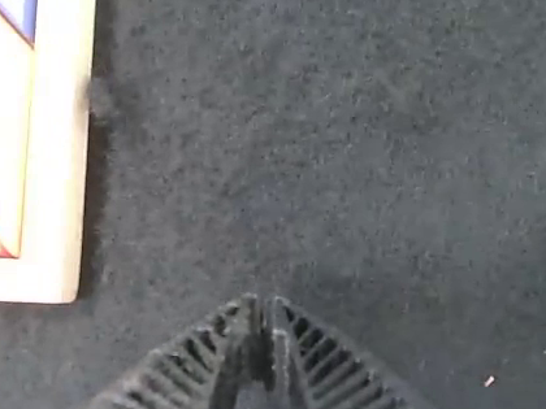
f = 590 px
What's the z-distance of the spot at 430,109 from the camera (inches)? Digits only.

5.4

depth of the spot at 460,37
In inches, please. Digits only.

5.5

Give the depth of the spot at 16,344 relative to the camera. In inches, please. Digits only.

5.7

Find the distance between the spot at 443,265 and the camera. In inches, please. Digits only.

5.2

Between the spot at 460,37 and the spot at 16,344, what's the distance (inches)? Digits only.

5.1

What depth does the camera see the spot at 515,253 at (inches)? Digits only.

5.2

